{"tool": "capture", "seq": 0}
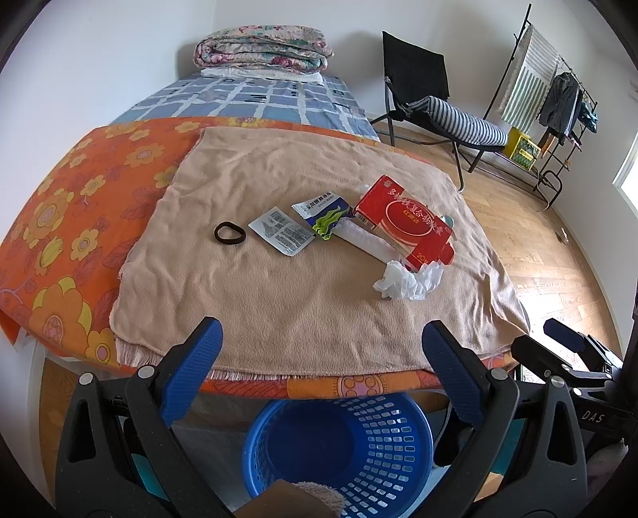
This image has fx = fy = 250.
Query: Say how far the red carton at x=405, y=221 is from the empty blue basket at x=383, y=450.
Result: 39.5 cm.
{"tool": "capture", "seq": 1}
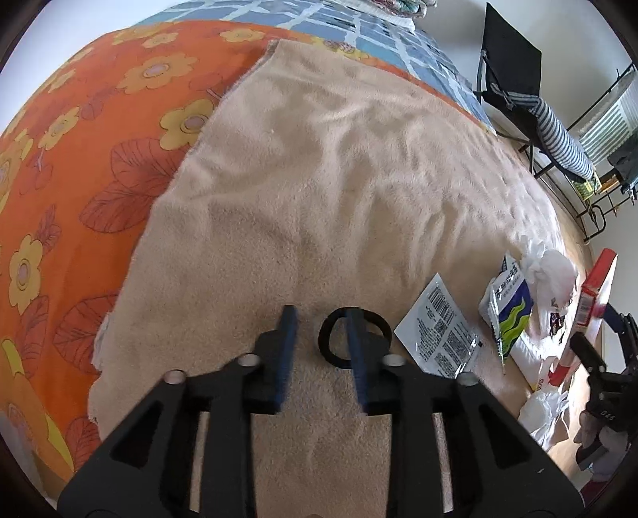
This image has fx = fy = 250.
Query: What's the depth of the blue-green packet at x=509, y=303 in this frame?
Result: 15.0 cm.
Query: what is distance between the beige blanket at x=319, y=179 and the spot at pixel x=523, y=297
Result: 19.4 cm.
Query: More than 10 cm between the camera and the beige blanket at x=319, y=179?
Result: Yes.
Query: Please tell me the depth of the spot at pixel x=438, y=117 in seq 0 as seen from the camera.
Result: 86.8 cm.
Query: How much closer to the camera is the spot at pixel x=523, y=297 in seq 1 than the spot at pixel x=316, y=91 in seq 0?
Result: 86.4 cm.
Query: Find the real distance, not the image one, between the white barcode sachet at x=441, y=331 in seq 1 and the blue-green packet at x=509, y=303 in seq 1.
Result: 6.9 cm.
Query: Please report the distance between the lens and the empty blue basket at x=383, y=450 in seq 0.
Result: 32.0 cm.
